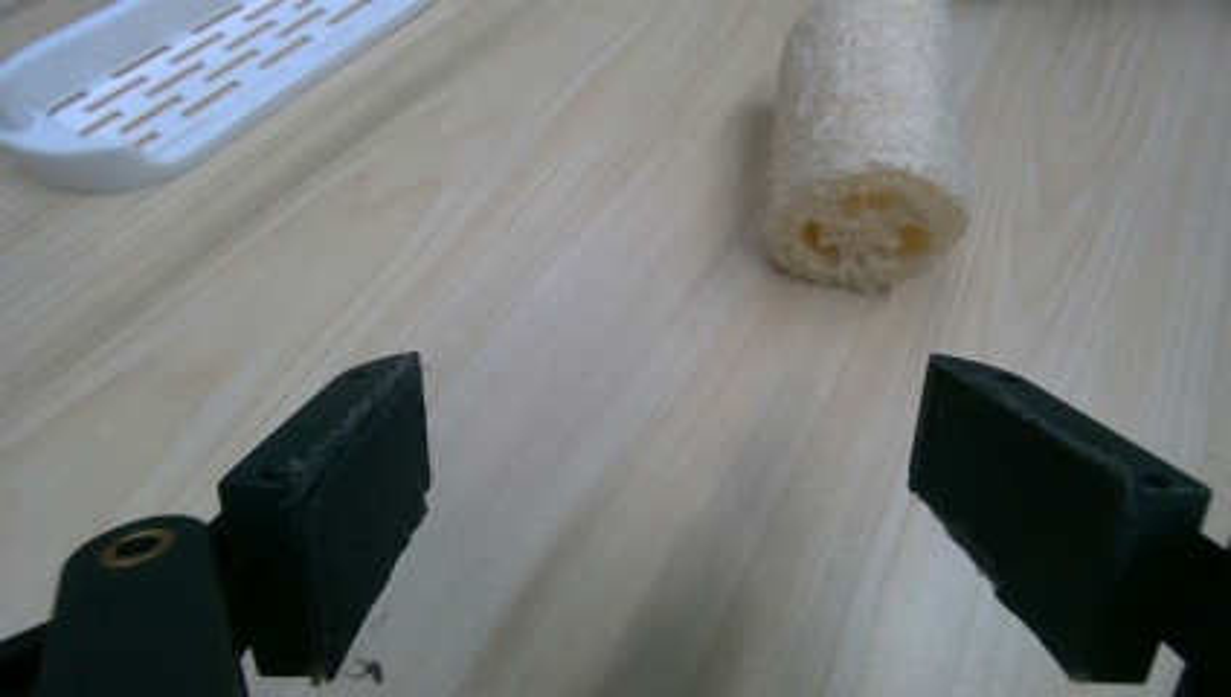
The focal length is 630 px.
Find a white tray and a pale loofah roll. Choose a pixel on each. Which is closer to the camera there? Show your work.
White tray: at (152, 79), depth ~ 21.3 cm
Pale loofah roll: at (866, 166), depth ~ 13.9 cm
Depths: 13.9 < 21.3
Closer to the camera: pale loofah roll
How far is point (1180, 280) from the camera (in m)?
0.184
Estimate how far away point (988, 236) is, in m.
0.191
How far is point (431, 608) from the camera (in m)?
0.131
